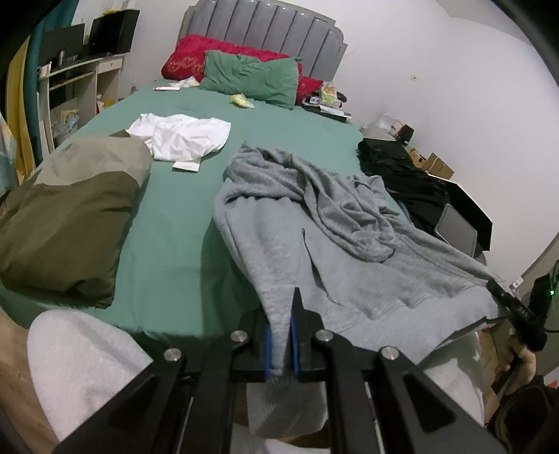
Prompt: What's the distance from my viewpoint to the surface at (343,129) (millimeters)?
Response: About 1174 millimeters.

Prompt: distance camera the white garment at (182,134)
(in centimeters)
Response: About 47.0 centimeters.

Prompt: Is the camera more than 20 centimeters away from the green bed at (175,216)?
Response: Yes.

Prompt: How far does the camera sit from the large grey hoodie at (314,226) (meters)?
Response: About 0.208 meters.

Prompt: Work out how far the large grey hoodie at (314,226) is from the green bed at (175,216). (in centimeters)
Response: About 26.0 centimeters.

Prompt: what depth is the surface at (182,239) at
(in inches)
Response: About 12.8 inches.

